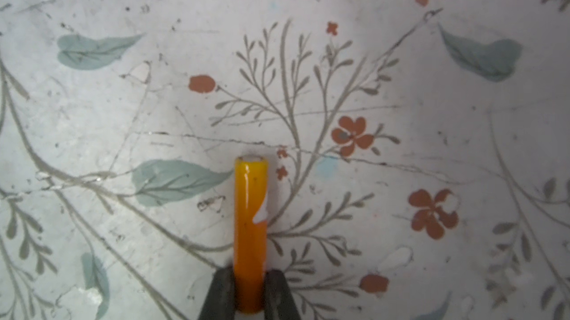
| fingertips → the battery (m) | 0.023 |
